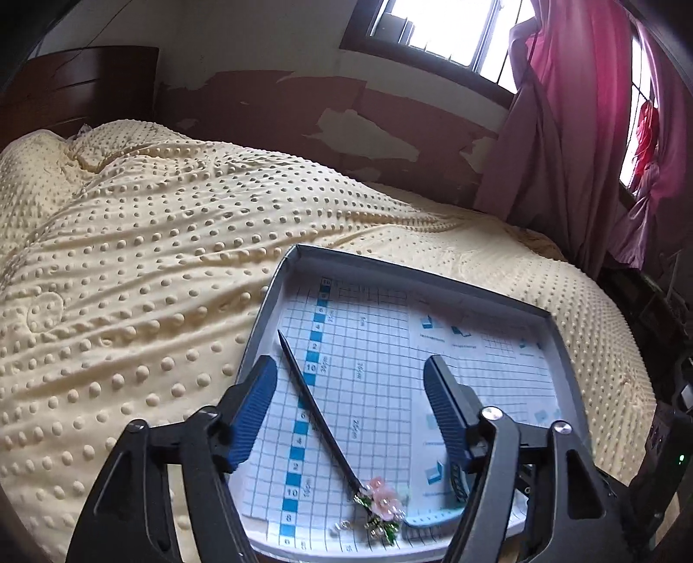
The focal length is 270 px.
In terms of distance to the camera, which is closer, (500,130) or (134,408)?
(134,408)

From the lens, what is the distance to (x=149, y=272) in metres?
0.196

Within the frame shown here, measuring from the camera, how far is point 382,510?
5.01 inches

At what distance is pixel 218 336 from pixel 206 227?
0.139 m

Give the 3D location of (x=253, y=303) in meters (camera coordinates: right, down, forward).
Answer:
(-0.086, 0.011, 0.230)

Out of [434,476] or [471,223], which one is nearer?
[434,476]

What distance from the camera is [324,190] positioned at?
384 mm

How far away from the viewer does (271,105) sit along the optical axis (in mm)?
792

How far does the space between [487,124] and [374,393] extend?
97.1 cm

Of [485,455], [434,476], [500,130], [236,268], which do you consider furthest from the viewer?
[500,130]

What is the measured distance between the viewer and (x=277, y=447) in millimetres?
155

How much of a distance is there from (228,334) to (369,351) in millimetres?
118

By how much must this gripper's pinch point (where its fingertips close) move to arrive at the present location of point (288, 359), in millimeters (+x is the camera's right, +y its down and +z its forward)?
(-46, 18, 68)

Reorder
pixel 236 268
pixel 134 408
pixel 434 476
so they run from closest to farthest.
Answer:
pixel 134 408 < pixel 434 476 < pixel 236 268

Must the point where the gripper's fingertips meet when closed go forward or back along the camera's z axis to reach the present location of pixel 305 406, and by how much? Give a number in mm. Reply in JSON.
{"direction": "forward", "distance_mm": 49}

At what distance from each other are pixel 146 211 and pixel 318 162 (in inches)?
30.65

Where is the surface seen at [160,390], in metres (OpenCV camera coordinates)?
(-0.132, 0.069, 0.143)

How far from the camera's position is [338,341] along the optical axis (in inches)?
8.75

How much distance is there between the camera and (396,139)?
32.10 inches

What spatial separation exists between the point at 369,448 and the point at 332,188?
363 millimetres

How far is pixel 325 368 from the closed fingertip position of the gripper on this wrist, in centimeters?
7.9

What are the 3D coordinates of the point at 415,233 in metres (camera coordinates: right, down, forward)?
(0.130, -0.113, 0.496)

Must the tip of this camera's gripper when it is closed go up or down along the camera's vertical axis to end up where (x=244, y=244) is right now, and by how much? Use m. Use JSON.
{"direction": "up", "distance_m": 0.085}

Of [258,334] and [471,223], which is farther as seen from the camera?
[471,223]

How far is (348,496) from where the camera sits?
14.1cm

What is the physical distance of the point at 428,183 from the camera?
0.884 metres

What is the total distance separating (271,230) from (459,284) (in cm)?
22.0
